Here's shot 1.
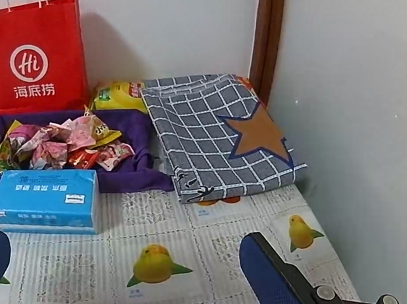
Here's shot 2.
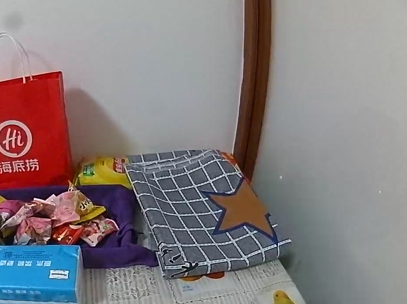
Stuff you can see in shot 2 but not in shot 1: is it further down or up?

up

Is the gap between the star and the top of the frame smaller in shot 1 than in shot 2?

yes

